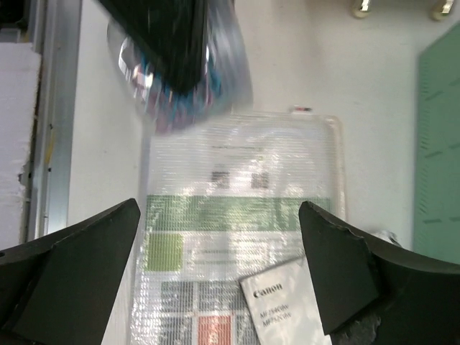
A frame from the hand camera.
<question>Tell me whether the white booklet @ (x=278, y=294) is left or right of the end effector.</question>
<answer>right</answer>
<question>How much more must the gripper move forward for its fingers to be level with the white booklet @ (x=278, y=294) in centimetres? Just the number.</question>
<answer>0.7</answer>
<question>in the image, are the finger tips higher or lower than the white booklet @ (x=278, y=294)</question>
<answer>higher</answer>
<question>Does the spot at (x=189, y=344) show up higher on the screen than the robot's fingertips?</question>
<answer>no</answer>
